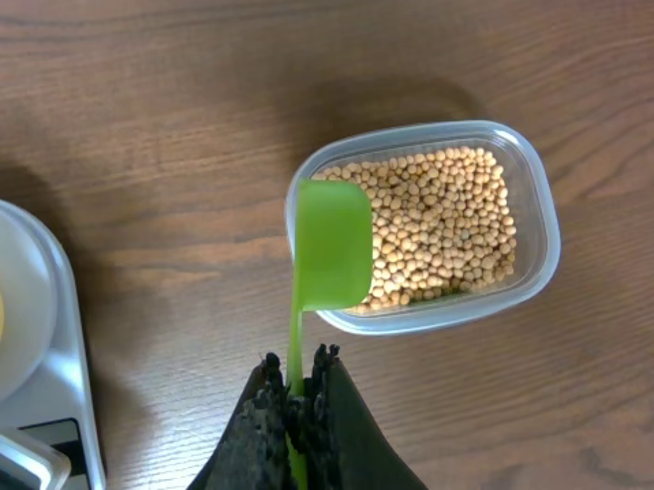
Tell me how far it is between the spot at pixel (174, 127) and the spot at pixel (494, 47).
[1] 5.6 cm
[2] 26.7 cm
[3] 15.9 cm
[4] 9.4 cm
2
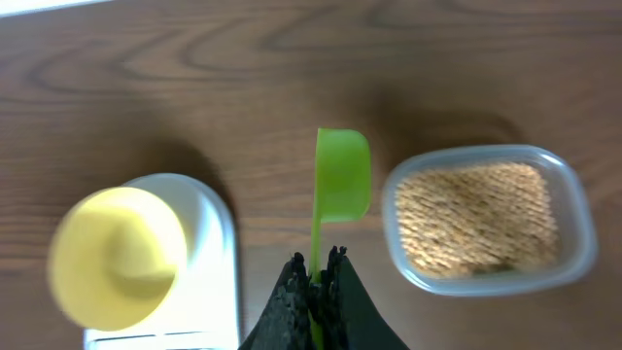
Tell me how far it is between the spot at pixel (457, 247) and the spot at pixel (604, 96).
[1] 26.6 cm
[2] 43.3 cm
1
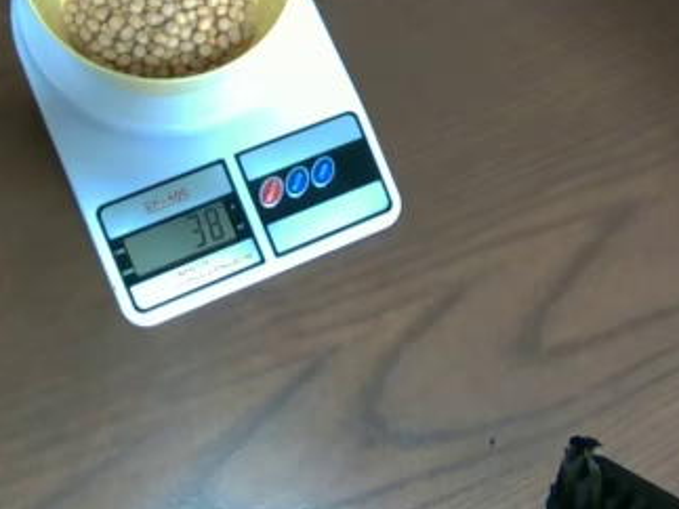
Tell me how far it is between the spot at pixel (665, 434) and the spot at pixel (488, 345).
[1] 6.7 cm
[2] 2.7 cm
[3] 4.3 cm
[4] 10.6 cm
4
